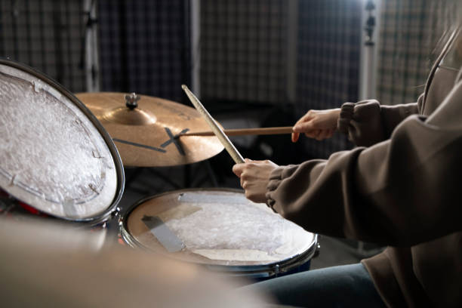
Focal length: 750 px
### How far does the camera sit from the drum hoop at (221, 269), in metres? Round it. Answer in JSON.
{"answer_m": 1.31}

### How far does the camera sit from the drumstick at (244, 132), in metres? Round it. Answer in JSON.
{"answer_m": 1.64}

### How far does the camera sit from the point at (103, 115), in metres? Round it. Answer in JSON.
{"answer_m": 1.68}

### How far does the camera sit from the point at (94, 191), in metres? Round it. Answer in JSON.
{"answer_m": 1.25}

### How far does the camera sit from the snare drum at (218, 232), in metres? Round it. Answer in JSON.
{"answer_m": 1.44}

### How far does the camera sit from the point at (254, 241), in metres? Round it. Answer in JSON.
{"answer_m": 1.41}

